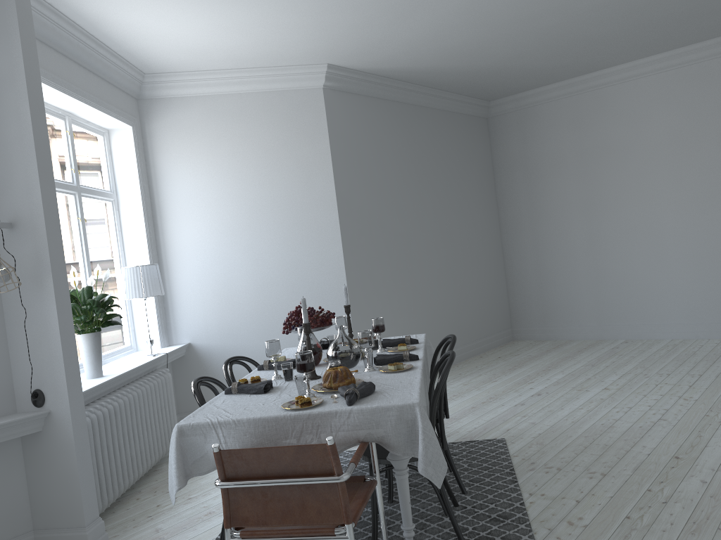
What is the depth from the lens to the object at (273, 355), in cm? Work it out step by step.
Edge pixels: (271, 339), (277, 380)
True size across the view ≈ 22.7 cm
Size in pixels = √((277 - 271)² + (380 - 339)²) = 41 px
Focal length ≈ 620 px
Distance = focal length · true size / size in pixels = 620 · 22.7 / 41 = 343.3 cm
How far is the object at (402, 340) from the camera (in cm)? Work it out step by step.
Edge pixels: (381, 343), (417, 339)
True size across the view ≈ 24.1 cm
Size in pixels = √((417 - 381)² + (343 - 339)²) = 36 px
Distance = focal length · true size / size in pixels = 620 · 24.1 / 36 = 415.1 cm
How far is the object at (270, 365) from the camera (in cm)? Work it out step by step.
Edge pixels: (257, 367), (295, 366)
True size across the view ≈ 22.5 cm
Size in pixels = √((295 - 257)² + (367 - 366)²) = 38 px
Distance = focal length · true size / size in pixels = 620 · 22.5 / 38 = 367.1 cm
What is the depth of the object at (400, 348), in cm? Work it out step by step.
Edge pixels: (385, 349), (416, 347)
True size across the view ≈ 19.1 cm
Size in pixels = √((416 - 385)² + (349 - 347)²) = 31 px
Distance = focal length · true size / size in pixels = 620 · 19.1 / 31 = 382.0 cm
